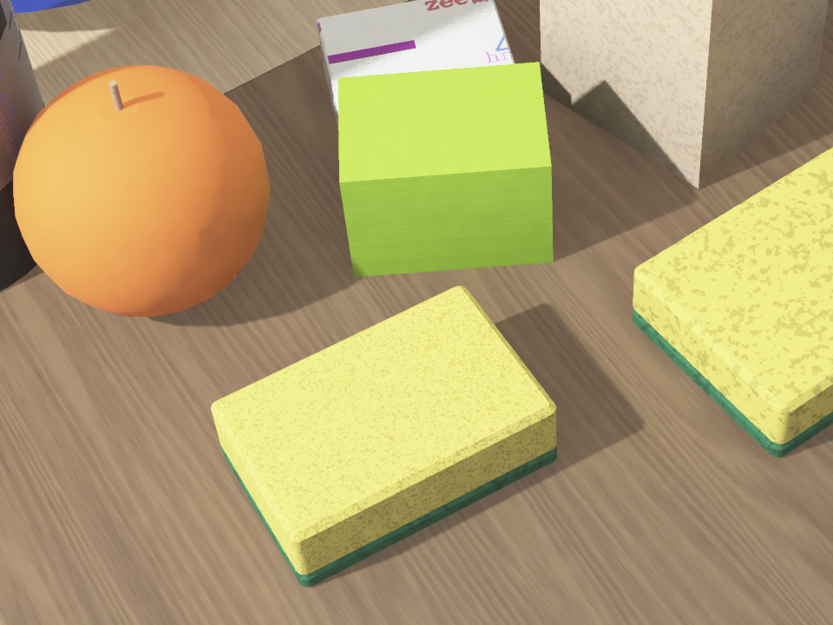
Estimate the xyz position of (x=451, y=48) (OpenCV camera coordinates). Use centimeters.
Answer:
(1.2, -9.1, 61.9)

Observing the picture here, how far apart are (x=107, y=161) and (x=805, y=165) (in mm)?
219

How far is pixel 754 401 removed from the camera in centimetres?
52.6

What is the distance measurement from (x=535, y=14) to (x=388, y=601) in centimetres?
24.9

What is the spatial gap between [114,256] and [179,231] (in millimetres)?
21

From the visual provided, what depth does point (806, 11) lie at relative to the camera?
0.591 metres

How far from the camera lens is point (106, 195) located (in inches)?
20.95

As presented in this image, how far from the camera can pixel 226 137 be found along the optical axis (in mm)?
548

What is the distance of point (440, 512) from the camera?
526mm

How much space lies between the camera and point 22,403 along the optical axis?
1.864 ft

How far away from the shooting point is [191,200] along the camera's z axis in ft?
1.761

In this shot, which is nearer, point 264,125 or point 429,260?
point 429,260

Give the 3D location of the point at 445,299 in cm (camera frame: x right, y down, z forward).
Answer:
(0.9, -0.4, 54.7)

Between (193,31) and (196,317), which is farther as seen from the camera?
(193,31)

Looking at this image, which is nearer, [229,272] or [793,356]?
[793,356]

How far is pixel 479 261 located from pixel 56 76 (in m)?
0.183

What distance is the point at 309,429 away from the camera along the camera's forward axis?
52.0cm
